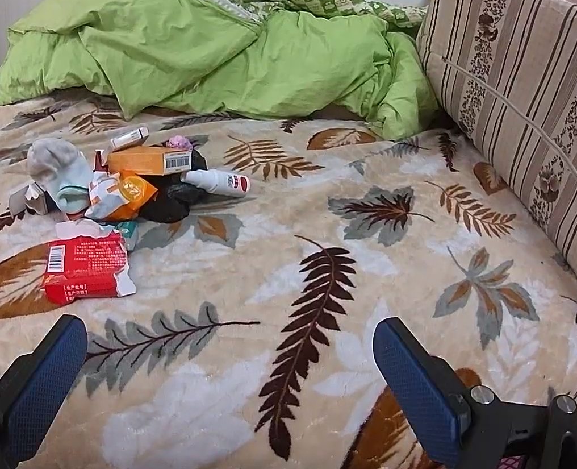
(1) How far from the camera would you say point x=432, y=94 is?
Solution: around 721 millimetres
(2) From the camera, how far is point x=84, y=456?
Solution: around 176 millimetres
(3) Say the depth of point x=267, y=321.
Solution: around 295 millimetres
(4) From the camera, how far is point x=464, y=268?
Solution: around 388 millimetres
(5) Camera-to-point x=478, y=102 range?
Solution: around 591 millimetres
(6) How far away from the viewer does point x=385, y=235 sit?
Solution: around 423 millimetres
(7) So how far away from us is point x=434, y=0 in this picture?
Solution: around 618 millimetres
